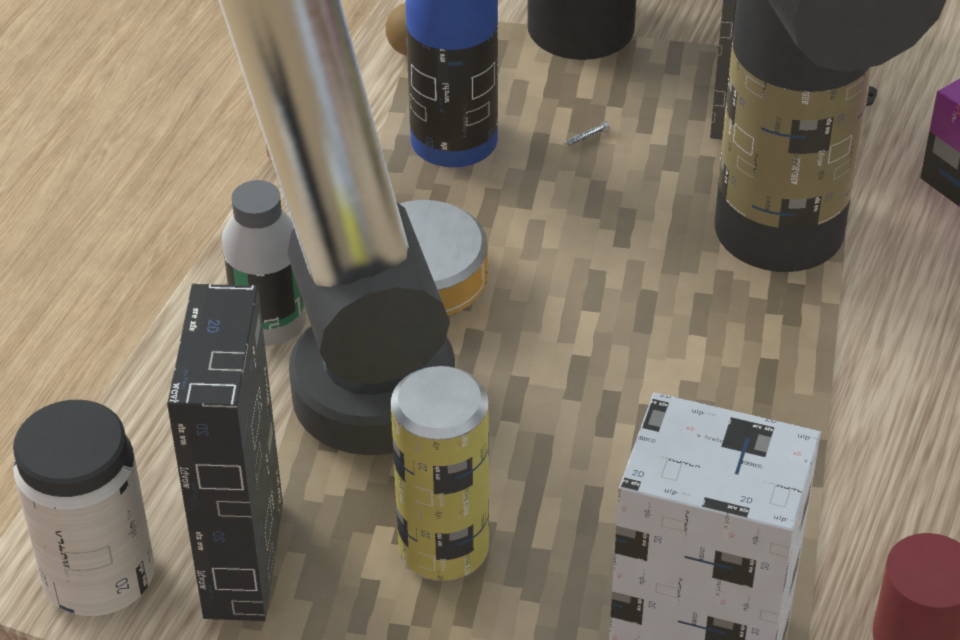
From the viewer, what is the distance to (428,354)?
125.9cm

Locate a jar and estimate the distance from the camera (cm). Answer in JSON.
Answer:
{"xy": [83, 507], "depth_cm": 114.6}

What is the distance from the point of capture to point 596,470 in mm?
1293

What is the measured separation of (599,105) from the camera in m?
1.529

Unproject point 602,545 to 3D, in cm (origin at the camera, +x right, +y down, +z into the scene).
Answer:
(7.2, 13.3, 125.3)

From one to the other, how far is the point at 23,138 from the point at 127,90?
0.158 metres

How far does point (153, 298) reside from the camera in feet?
8.483

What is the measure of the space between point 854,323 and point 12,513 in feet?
4.115

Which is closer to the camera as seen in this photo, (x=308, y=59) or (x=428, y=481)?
(x=308, y=59)

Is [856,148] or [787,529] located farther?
[856,148]

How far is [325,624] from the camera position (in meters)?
1.215

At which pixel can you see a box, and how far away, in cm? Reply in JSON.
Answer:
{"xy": [227, 450], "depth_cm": 110.8}

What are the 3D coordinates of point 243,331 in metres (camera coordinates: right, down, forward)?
(-0.124, 0.006, 1.118)

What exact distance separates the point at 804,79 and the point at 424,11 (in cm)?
26.3

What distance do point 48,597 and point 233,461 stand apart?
18.2 cm

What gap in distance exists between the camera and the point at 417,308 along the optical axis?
4.031ft

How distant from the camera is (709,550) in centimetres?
108.4

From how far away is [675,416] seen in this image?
1105mm
